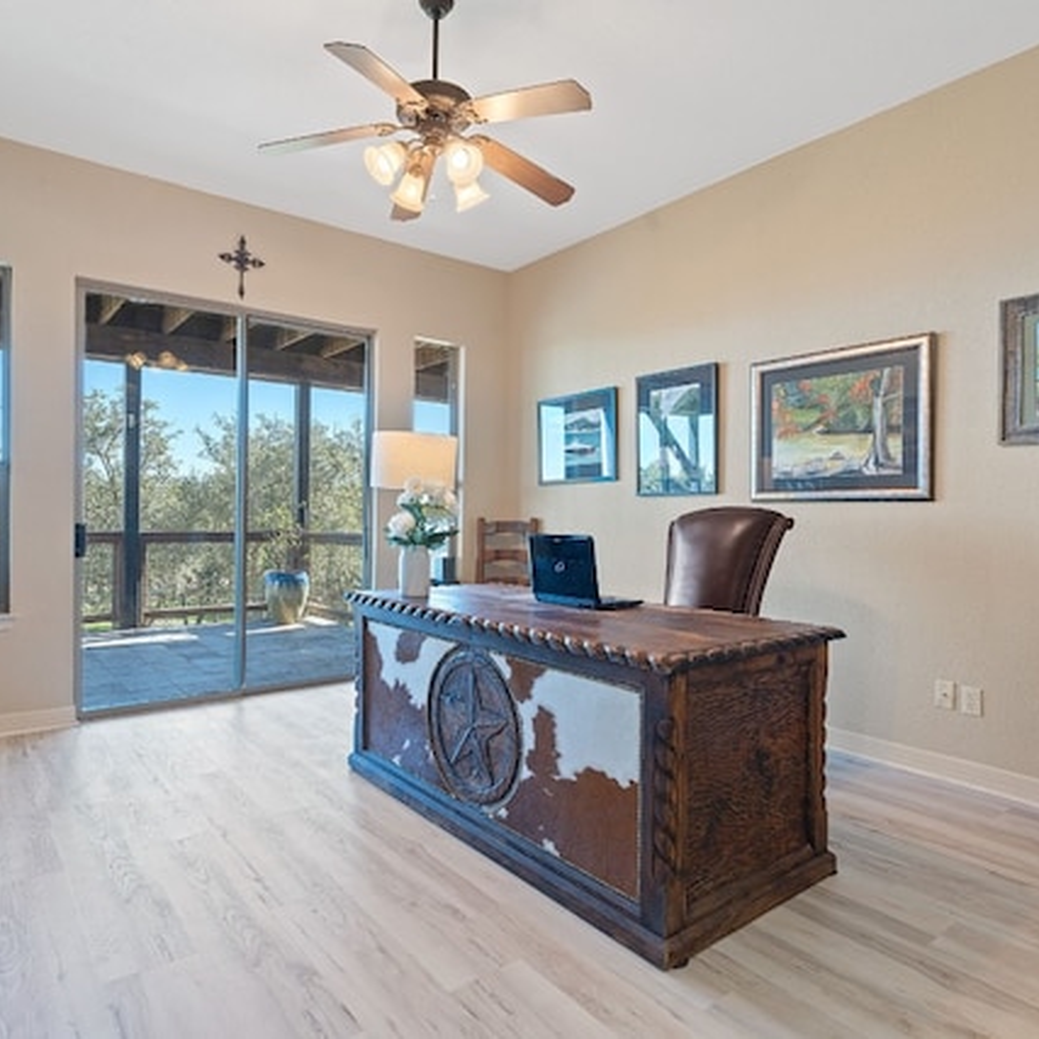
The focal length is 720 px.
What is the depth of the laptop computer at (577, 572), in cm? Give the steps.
Edge pixels: (534, 598), (641, 601)
True size: about 37.8 cm
Size in the image = sqrt((641 - 534)^2 + (601 - 598)^2) = 107 px
Depth = focal length * true size / size in the image = 720 * 37.8 / 107 = 254.4 cm
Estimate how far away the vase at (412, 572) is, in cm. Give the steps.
Edge pixels: (414, 545), (414, 599)
True size: about 21.7 cm
Size in the image = 599 - 545 = 54 px
Depth = focal length * true size / size in the image = 720 * 21.7 / 54 = 289.3 cm
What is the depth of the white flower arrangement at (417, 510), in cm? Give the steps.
Edge pixels: (385, 528), (458, 529)
True size: about 29.2 cm
Size in the image = sqrt((458 - 385)^2 + (529 - 528)^2) = 73 px
Depth = focal length * true size / size in the image = 720 * 29.2 / 73 = 288.0 cm
